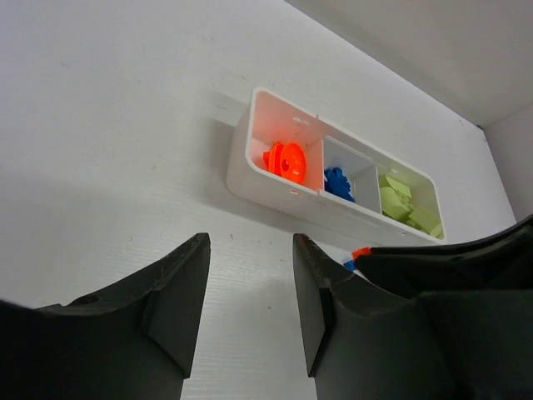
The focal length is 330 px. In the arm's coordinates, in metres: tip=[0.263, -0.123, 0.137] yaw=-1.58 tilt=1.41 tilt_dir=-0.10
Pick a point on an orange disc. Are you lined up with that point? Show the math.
Orange disc: pixel (293, 160)
Going straight down, the gripper lands at: (169, 298)
Error right in the image ≈ 0.101 m
Error up in the image ≈ 0.148 m
Image right, in the arm's axes = (cos(yaw), sin(yaw)) = (cos(-1.58), sin(-1.58)) = (-0.009, -1.000)
Image up, in the arm's axes = (-sin(yaw), cos(yaw)) = (1.000, -0.009)
Move = error right * image right + error up * image up = 0.101 * (-0.009, -1.000) + 0.148 * (1.000, -0.009) = (0.147, -0.102) m
Goal = tip + move = (0.263, -0.123) + (0.147, -0.102) = (0.410, -0.225) m
Distance to move = sqrt(0.147^2 + (-0.102)^2) = 0.179 m
Lined up (within 0.02 m)? 0.179 >= 0.02, so no
